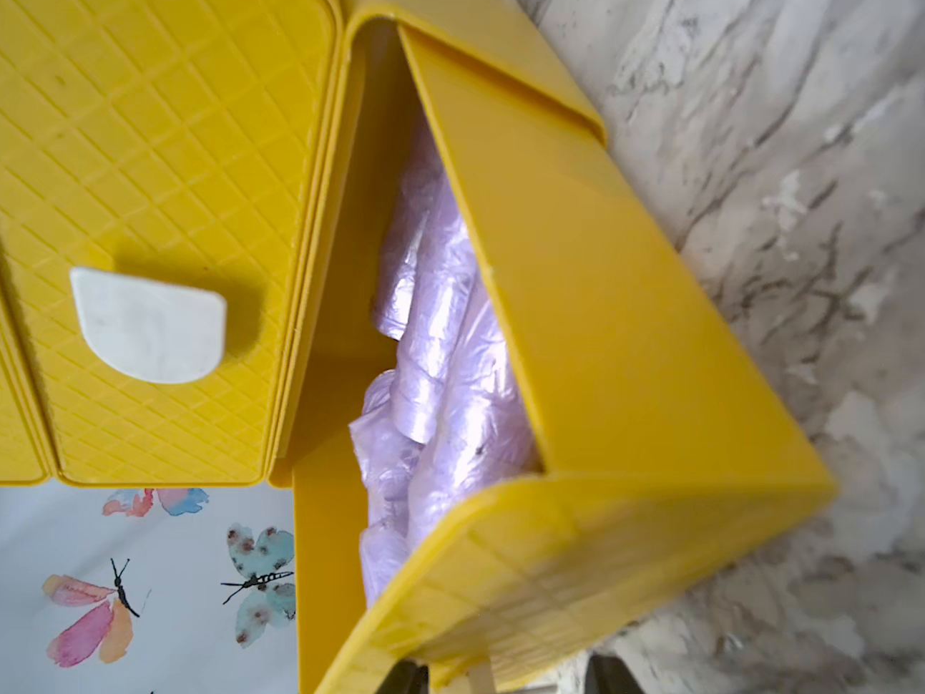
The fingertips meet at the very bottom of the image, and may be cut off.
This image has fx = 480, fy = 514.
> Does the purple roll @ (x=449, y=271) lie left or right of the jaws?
left
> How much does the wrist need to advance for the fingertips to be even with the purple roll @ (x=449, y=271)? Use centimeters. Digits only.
7.2
